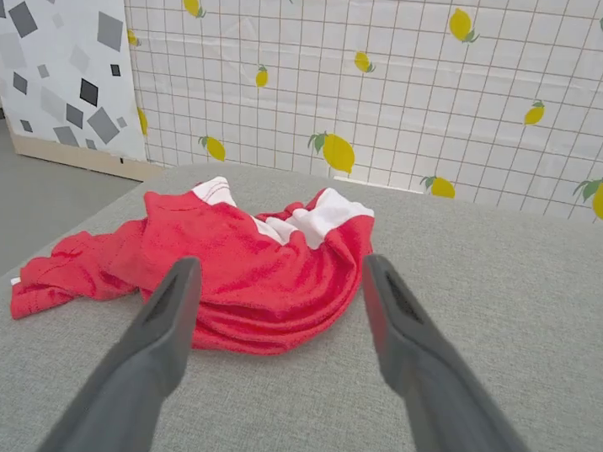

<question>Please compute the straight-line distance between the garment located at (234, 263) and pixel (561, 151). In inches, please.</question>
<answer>33.5</answer>
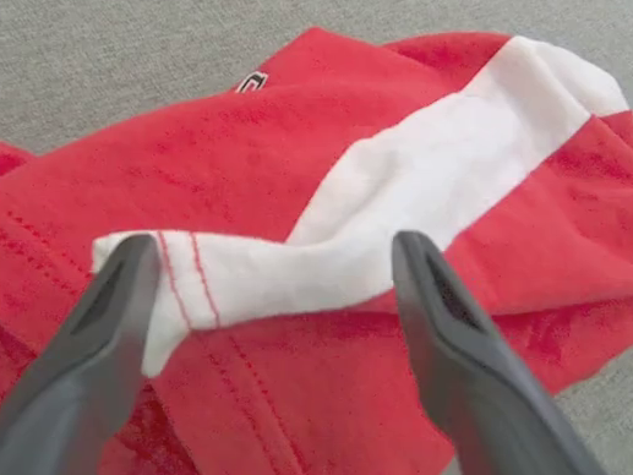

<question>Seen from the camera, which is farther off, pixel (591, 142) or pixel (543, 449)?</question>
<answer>pixel (591, 142)</answer>
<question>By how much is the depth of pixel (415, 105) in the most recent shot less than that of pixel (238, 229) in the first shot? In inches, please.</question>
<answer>3.9</answer>
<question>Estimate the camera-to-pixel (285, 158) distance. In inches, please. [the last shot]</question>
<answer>6.4</answer>
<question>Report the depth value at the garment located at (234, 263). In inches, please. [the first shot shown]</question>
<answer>10.4</answer>
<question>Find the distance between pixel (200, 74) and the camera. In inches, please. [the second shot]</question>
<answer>8.1</answer>
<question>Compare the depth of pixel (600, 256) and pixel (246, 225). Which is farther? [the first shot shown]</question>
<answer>pixel (600, 256)</answer>
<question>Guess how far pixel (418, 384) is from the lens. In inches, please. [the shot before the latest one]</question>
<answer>3.0</answer>
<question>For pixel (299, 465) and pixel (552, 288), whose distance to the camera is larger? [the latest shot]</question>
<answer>pixel (552, 288)</answer>
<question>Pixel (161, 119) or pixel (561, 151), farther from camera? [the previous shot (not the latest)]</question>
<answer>pixel (161, 119)</answer>
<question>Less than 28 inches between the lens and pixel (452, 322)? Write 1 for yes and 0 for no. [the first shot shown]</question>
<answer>1</answer>
